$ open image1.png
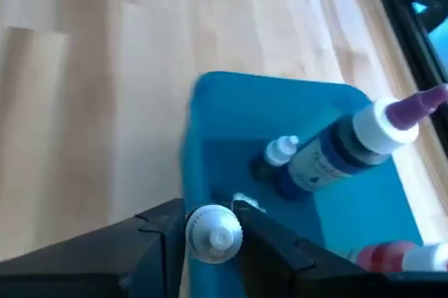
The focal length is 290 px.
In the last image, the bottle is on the right.
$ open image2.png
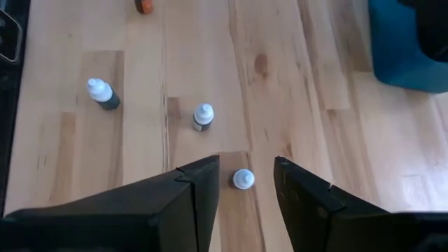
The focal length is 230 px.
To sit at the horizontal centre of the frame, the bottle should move right.
